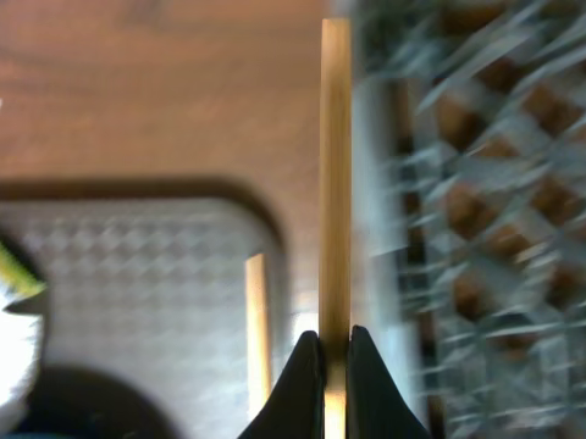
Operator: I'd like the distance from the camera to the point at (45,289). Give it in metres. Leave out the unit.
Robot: 0.284
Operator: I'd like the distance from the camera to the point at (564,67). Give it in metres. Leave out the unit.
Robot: 0.215
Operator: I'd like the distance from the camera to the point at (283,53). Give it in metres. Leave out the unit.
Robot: 0.243
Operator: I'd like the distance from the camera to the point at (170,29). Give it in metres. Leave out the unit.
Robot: 0.249
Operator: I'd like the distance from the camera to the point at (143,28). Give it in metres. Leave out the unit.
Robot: 0.251
